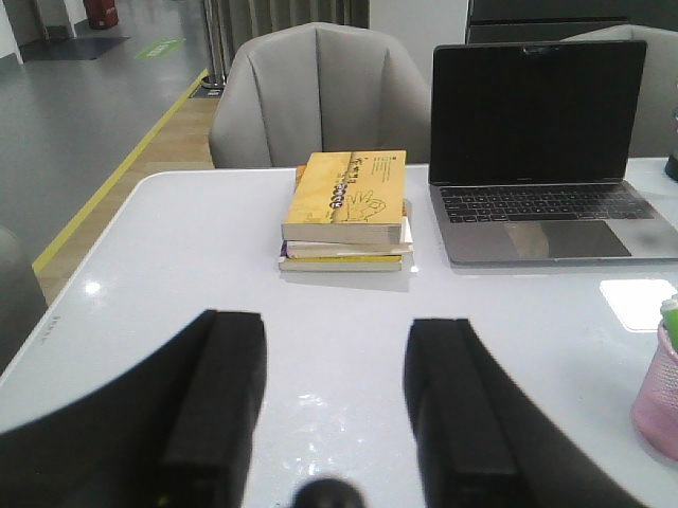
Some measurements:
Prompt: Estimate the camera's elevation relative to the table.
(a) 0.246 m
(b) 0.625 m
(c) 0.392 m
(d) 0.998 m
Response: c

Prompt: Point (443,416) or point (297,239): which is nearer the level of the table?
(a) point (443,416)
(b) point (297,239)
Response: b

